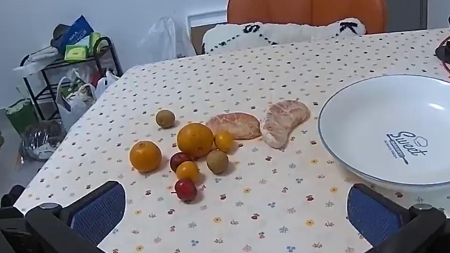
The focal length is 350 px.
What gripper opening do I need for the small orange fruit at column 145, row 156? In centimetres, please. 3.9cm
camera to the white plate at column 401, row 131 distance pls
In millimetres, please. 376mm
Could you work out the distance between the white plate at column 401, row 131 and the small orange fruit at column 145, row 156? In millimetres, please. 303mm
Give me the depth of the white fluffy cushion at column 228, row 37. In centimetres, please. 98.6cm
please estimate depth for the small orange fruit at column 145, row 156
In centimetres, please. 39.8cm
